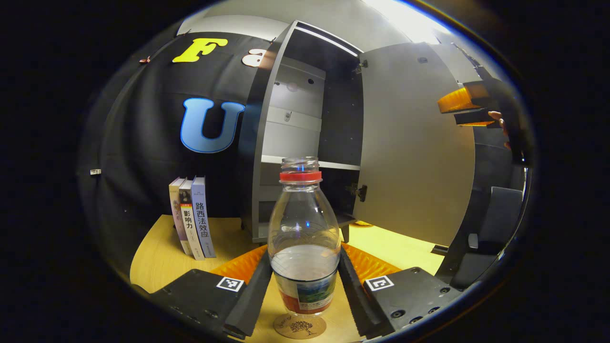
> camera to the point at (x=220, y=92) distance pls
Around 57.3 centimeters
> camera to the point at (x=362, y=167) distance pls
Around 49.1 centimeters
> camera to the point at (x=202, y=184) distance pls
Around 29.9 centimeters
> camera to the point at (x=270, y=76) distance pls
Around 27.0 centimeters
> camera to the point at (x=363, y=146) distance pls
Around 49.2 centimeters
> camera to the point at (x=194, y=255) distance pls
Around 28.6 centimeters
